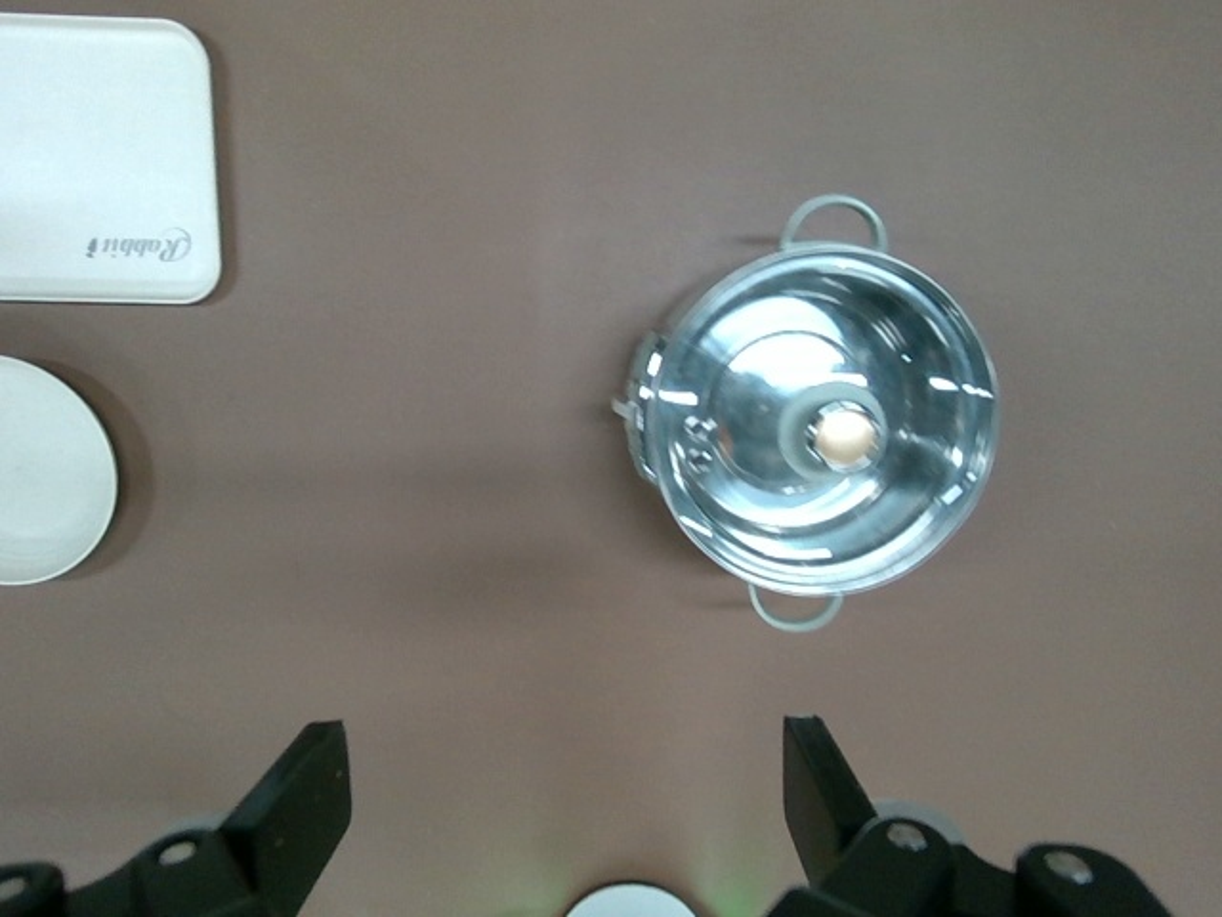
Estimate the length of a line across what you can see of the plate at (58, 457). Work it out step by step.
Actual span ~ 17.1 cm
Edges: (59, 381), (59, 575)
Apparent span = 575 - 381 = 194 px
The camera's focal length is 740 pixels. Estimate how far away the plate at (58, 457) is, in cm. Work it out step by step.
Depth = focal length * actual span / apparent span = 740 * 17.1 / 194 = 65.2 cm
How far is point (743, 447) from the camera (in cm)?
58.4
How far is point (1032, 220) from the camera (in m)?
0.61
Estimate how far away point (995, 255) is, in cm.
61.8
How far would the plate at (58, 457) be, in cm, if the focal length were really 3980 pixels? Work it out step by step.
Depth = focal length * actual span / apparent span = 3980 * 17.1 / 194 = 350.8 cm
